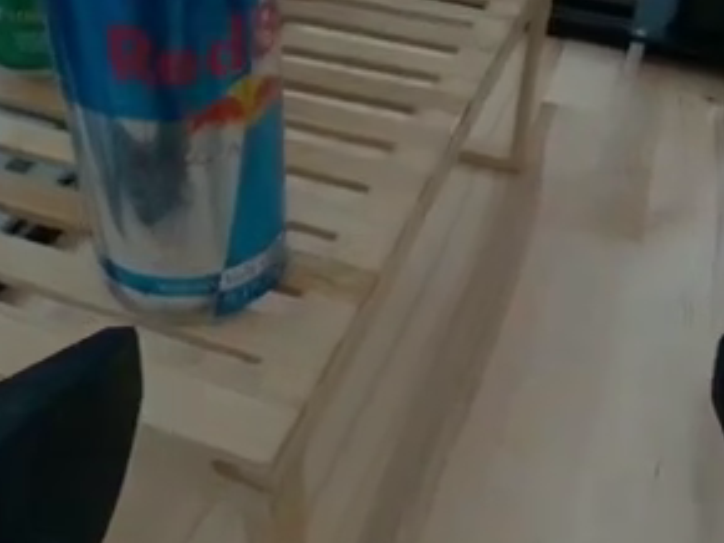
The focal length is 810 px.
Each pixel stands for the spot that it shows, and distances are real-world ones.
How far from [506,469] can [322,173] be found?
0.615 feet

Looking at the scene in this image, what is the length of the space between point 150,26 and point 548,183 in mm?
429

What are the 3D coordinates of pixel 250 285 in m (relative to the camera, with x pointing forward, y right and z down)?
(0.218, -0.030, 0.004)

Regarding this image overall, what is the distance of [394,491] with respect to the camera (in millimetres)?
375

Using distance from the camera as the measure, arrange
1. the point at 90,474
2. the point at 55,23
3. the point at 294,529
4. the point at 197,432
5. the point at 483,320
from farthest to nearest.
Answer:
1. the point at 483,320
2. the point at 294,529
3. the point at 197,432
4. the point at 55,23
5. the point at 90,474

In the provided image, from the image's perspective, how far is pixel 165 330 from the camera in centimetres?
21.6

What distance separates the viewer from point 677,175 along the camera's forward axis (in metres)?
0.564

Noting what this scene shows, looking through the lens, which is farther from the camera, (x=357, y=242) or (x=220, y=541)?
(x=220, y=541)

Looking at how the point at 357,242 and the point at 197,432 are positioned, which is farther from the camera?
the point at 357,242

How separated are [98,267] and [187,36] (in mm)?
95

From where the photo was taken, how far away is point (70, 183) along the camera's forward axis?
0.279 m

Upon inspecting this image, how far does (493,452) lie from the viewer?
39.1 centimetres

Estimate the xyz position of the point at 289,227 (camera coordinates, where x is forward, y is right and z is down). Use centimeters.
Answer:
(25.3, -2.3, -1.4)

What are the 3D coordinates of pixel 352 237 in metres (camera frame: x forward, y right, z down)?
(0.246, -0.003, -0.010)

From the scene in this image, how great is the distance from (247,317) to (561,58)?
1.794 feet

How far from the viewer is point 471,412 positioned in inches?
16.07

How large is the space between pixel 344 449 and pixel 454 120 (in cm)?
17.4

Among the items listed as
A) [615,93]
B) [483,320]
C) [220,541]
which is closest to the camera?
[220,541]

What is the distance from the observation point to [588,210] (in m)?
0.533

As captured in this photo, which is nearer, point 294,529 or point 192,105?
point 192,105

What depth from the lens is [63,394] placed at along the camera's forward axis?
8.4 centimetres

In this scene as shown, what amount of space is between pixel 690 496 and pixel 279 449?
0.259 metres

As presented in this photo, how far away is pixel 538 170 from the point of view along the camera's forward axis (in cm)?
56.6
